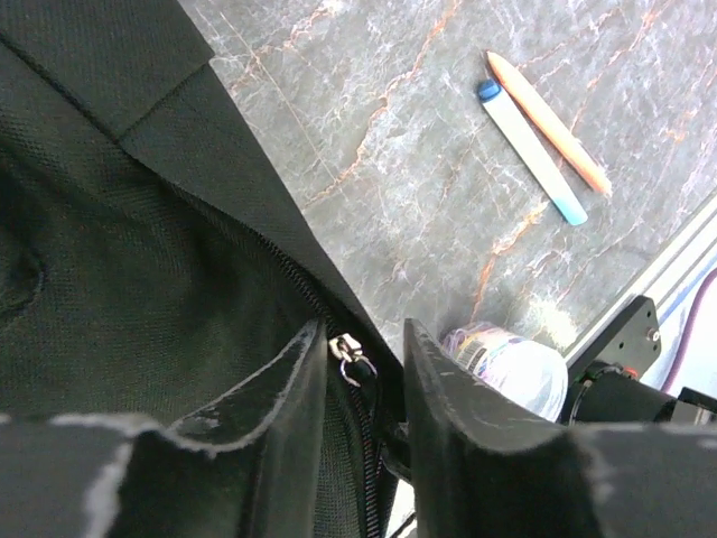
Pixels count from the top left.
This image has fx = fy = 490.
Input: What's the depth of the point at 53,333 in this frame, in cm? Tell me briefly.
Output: Close to 14.8cm.
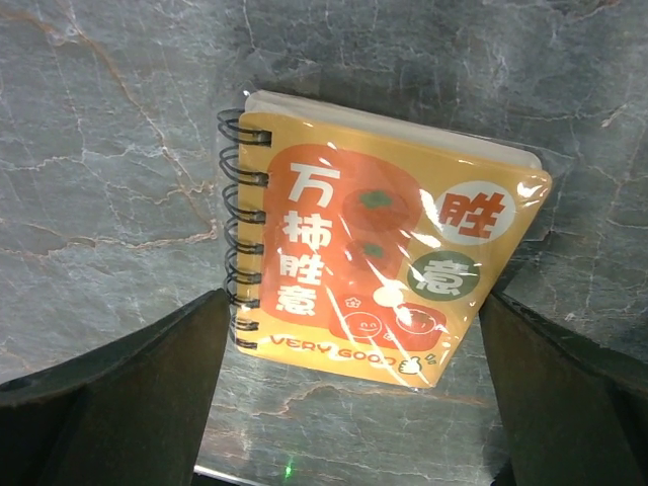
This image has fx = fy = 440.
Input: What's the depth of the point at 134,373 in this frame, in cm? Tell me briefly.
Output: Close to 8.8cm.
